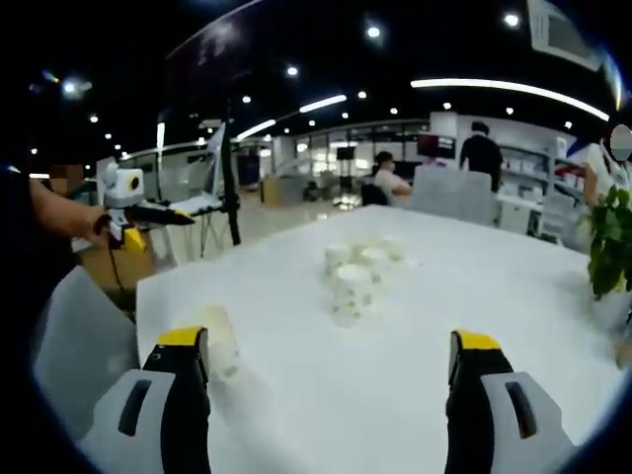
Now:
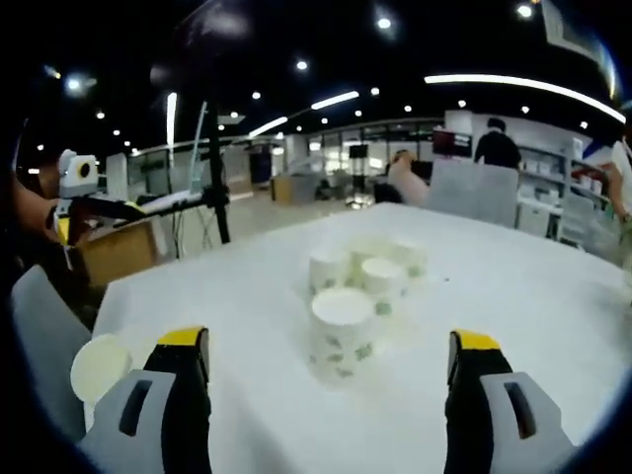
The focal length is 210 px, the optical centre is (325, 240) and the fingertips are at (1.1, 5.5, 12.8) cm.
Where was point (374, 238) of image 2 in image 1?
[364, 238]
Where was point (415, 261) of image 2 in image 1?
[400, 259]
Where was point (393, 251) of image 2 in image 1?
[381, 250]
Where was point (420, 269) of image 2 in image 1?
[405, 266]
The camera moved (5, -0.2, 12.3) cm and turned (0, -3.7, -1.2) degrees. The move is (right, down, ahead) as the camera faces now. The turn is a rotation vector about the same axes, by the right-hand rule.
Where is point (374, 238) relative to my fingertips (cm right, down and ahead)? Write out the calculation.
Match in image 1: (364, 238)
Lens distortion: small
Corrected for the turn = (364, 238) rotated by (0, 3.7, 1.2) degrees = (378, 239)
Parallax in x = 378 − 374 = 4 px, too small to triangulate
Depth by eye ≈ 31.4 cm
Right of the camera ≈ 7.5 cm
Down from the camera ≈ -0.2 cm
Offset = (right, down, depth) − fingertips = (7.5, -0.2, 31.4) − (1.1, 5.5, 12.8) = (6.4, -5.7, 18.6) cm
Between the fingers? no
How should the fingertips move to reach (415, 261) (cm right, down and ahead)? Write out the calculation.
Match in image 1: (400, 259)
Lens distortion: small
Corrected for the turn = (400, 259) rotated by (0, 3.7, 1.2) degrees = (415, 261)
Parallax in x = 415 − 415 = 0 px, too small to triangulate
Depth by eye ≈ 27.4 cm
Right of the camera ≈ 12.5 cm
Down from the camera ≈ 3.0 cm
Offset = (right, down, depth) − fingertips = (12.5, 3.0, 27.4) − (1.1, 5.5, 12.8) = (11.4, -2.5, 14.6) cm
Between the fingers? no
